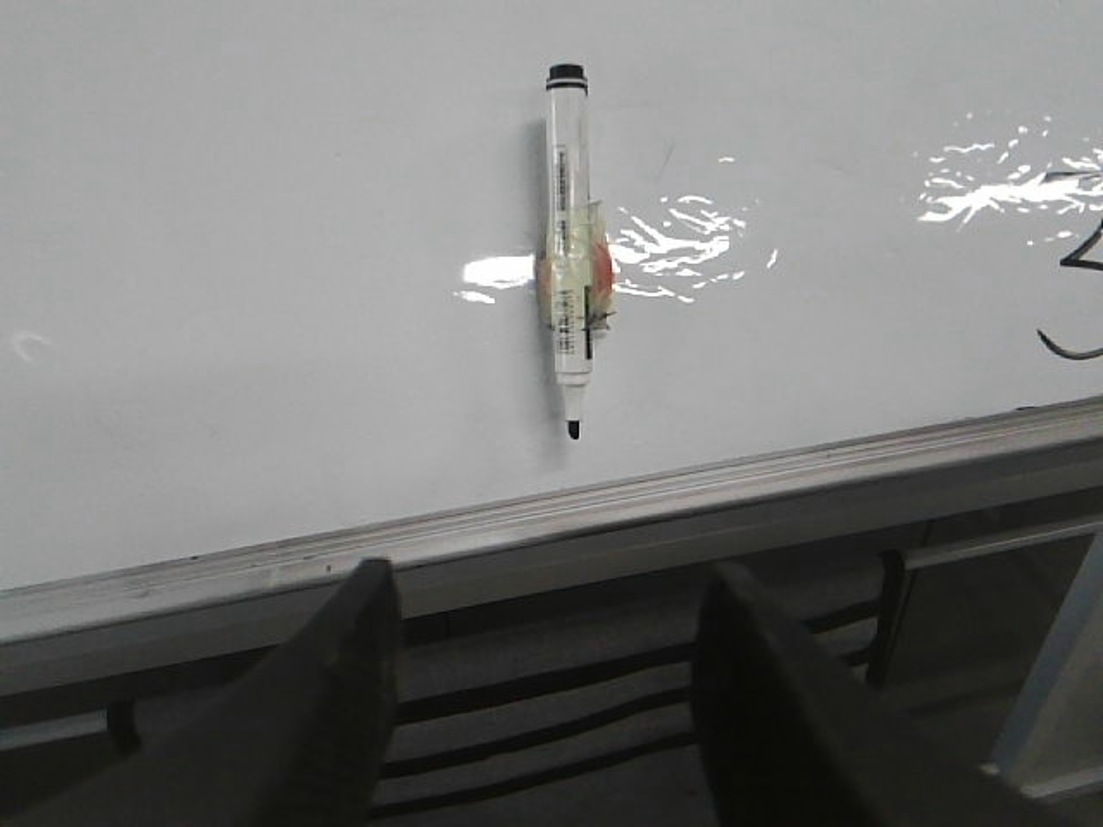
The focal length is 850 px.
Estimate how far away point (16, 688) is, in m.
0.365
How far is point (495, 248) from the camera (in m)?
0.332
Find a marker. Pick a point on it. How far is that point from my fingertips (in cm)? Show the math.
Where the fingertips would meet: pixel (549, 620), depth ≈ 11.6 cm
Marker: pixel (569, 142), depth ≈ 30.7 cm
Ahead = object depth - fingertip depth = 30.7 - 11.6 = 19.1 cm
Right of the fingertips ≈ 0.7 cm
Down from the fingertips ≈ -11.9 cm
Distance = √(ahead² + right² + down²) = √(19.1² + 0.7² + (-11.9)²) = 22.5 cm
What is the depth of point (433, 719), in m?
0.436
